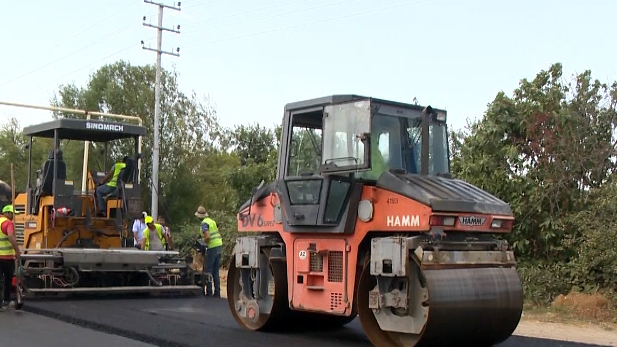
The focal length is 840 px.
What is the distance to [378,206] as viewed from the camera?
8.13m

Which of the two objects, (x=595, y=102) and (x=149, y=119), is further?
(x=149, y=119)

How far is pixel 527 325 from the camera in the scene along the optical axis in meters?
12.2

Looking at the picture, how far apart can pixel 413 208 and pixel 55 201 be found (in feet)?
25.2

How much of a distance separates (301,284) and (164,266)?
5404 millimetres

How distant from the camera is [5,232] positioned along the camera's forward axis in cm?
1211

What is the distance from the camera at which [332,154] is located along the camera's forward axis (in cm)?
868

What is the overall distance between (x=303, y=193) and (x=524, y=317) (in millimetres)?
5952

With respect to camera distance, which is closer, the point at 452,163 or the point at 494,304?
the point at 494,304

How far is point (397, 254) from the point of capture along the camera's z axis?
774cm

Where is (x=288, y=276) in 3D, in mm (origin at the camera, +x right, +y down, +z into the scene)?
(-215, 1111, 9053)

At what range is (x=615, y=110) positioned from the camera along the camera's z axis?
16.2 meters

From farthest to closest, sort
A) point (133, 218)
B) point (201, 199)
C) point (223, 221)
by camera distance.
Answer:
point (201, 199) > point (223, 221) > point (133, 218)

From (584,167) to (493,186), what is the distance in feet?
5.69

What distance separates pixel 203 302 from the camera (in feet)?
42.9

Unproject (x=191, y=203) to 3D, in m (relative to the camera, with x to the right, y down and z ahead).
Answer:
(-4.24, 1.09, 30.58)

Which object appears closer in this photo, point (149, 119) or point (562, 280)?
point (562, 280)

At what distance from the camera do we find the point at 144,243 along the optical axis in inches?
567

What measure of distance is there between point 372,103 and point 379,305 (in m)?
2.00

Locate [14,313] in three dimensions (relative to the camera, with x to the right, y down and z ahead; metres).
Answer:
(-3.97, 1.90, 11.37)

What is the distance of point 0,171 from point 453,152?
26.0 metres

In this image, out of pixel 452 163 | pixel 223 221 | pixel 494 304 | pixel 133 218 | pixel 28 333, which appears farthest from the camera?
pixel 223 221

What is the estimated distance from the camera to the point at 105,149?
14.9 metres
